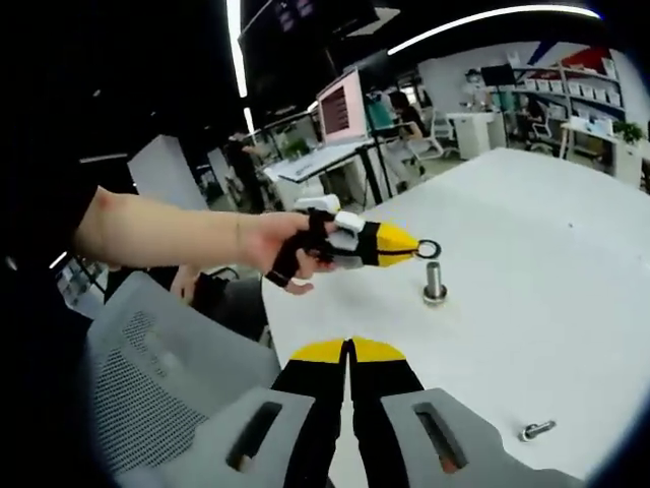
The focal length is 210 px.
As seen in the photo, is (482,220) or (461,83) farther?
(461,83)

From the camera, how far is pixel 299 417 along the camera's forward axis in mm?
46

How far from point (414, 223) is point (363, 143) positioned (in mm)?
288

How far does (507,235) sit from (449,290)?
0.19 m

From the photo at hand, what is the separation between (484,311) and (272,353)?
1.056 ft

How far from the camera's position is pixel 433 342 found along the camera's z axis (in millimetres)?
232

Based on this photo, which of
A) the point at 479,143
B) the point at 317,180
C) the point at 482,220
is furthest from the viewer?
the point at 479,143

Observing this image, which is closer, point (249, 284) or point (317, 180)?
point (249, 284)

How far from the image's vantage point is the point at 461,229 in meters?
0.40

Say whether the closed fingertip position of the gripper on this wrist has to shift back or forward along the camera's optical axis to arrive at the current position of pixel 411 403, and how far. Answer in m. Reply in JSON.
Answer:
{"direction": "back", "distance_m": 0.078}

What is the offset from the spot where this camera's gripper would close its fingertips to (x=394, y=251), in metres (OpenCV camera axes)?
(0.046, -0.047, 0.099)

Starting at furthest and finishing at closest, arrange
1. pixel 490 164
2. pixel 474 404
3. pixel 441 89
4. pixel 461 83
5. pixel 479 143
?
pixel 441 89
pixel 461 83
pixel 479 143
pixel 490 164
pixel 474 404

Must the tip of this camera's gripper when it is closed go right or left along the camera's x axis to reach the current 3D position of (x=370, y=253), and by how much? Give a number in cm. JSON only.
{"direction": "right", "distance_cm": 2.1}

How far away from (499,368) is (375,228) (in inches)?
8.74

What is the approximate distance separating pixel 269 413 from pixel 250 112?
17.897ft

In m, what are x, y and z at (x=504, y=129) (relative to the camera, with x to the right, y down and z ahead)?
(2.745, -1.914, 2.443)

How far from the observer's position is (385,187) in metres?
2.11

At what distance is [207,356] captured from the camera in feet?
0.66

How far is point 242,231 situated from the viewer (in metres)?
0.24

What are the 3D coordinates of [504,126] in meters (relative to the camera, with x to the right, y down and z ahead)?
(2.740, -1.962, 2.415)

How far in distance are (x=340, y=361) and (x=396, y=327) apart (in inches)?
8.40

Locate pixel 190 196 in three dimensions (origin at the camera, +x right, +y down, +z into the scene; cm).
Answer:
(-303.2, -94.2, 348.4)

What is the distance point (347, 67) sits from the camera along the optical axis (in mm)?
1538

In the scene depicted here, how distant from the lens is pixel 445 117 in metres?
2.86

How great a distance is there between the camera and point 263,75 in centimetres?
296.5

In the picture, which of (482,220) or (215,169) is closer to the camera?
(482,220)

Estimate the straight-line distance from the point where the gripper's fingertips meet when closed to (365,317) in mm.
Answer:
189
